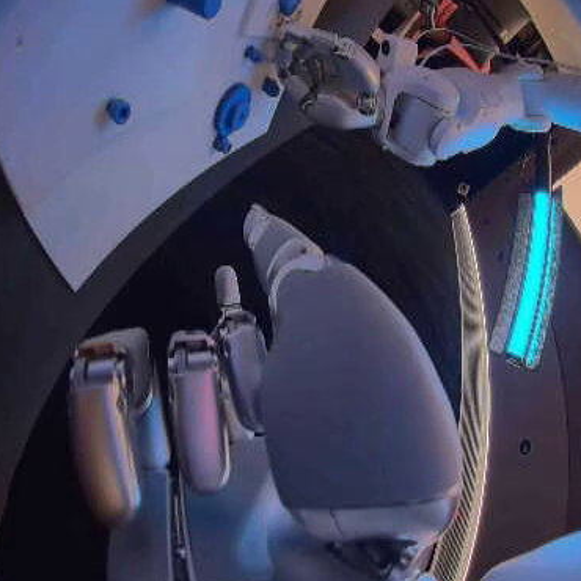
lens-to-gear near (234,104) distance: 22.1 centimeters
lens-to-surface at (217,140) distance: 25.3 centimeters
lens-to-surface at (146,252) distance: 27.5 centimeters
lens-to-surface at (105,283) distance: 21.2 centimeters
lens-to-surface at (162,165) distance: 19.4 centimeters
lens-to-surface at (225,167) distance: 35.6 centimeters
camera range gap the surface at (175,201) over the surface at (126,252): 5.0 centimeters
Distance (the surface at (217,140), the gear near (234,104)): 4.9 centimeters
